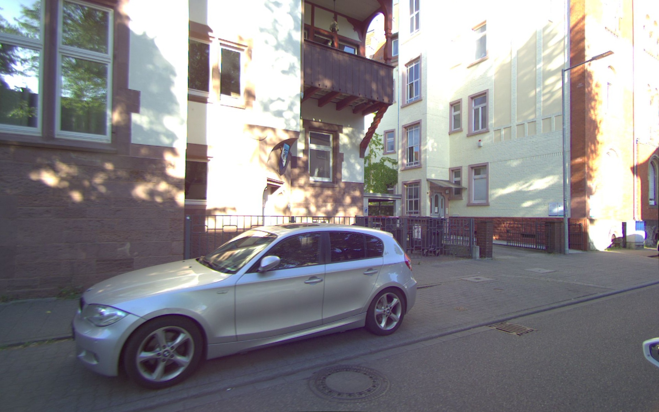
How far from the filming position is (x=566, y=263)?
10223mm

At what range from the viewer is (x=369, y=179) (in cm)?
2912

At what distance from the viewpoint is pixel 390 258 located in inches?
180

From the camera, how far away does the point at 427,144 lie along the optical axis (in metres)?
20.5

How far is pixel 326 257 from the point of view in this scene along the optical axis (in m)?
5.06

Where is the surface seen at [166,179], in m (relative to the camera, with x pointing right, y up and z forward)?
(-3.14, 0.54, 6.41)

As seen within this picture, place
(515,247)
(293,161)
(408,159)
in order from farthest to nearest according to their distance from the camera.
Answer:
(408,159) > (515,247) > (293,161)

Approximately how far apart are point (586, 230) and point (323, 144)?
12.3 meters

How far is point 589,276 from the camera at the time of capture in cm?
835

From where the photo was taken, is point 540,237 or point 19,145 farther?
point 540,237

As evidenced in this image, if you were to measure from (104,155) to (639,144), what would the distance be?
77.2 feet

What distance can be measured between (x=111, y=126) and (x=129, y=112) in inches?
15.6

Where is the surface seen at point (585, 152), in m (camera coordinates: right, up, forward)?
(11.39, 2.40, 15.20)

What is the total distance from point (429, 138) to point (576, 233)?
9.08 m

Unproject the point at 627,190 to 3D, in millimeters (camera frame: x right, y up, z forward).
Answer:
(15319, 878, 17487)

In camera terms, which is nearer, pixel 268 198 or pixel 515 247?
pixel 268 198

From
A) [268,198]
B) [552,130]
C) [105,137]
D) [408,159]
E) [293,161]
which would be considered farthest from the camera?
[408,159]

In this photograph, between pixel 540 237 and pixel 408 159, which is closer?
pixel 540 237

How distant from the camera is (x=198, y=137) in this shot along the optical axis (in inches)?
328

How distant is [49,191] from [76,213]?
497 millimetres

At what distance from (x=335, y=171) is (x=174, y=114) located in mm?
6779

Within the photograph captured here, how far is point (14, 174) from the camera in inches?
210

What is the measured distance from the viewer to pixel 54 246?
5.55m
